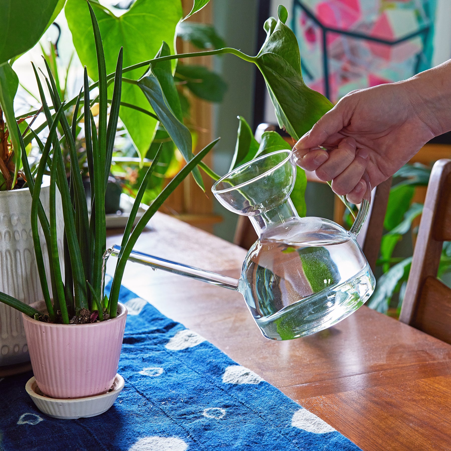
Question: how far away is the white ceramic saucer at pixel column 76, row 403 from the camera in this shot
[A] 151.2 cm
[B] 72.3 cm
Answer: B

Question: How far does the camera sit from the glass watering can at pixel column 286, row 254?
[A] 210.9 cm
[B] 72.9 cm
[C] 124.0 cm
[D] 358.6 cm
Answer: B

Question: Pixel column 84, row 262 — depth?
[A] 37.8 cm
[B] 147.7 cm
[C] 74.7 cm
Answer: C

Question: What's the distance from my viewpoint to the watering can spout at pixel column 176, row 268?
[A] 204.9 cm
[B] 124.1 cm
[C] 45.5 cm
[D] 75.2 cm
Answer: D

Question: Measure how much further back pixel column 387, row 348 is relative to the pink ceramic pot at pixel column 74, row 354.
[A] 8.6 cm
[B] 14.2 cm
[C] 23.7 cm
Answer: C

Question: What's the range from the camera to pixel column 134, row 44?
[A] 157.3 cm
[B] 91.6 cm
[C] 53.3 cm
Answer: B

